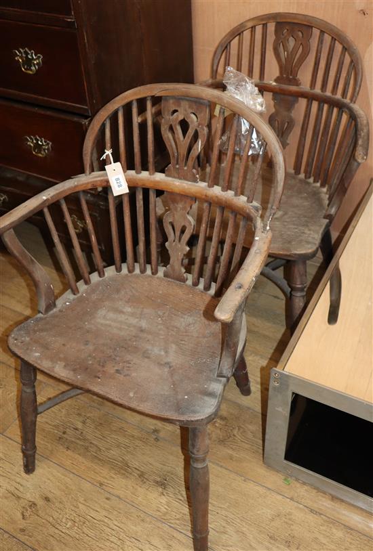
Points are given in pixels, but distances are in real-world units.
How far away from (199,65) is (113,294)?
1.10 m

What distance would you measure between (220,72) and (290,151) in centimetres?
40

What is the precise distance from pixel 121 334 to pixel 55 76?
80 cm

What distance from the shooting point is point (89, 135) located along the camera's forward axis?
1.34 m

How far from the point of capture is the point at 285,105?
1.80 m

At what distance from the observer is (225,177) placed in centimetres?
126

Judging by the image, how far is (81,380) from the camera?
3.95ft

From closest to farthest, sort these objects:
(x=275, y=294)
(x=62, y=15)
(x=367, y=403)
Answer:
(x=367, y=403) < (x=62, y=15) < (x=275, y=294)

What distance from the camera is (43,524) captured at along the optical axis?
1.42 m

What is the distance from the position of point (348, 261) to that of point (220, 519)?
881 millimetres

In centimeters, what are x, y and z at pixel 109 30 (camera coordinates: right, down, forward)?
(-22, -69, 150)

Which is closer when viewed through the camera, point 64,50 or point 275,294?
point 64,50

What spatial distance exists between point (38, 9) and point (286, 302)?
1285 mm

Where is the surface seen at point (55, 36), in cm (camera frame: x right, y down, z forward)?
(-36, -67, 147)

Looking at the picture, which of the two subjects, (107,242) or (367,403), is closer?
(367,403)

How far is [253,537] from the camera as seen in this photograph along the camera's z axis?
4.53 ft

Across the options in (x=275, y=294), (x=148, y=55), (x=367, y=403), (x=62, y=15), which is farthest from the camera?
(x=275, y=294)

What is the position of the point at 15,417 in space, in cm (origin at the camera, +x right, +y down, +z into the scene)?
(-55, 45, 169)

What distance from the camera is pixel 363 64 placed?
176cm

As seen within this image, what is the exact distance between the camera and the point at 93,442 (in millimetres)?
1611

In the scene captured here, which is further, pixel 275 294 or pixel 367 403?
pixel 275 294

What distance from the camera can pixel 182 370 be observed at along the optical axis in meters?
1.22

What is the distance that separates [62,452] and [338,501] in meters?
0.80
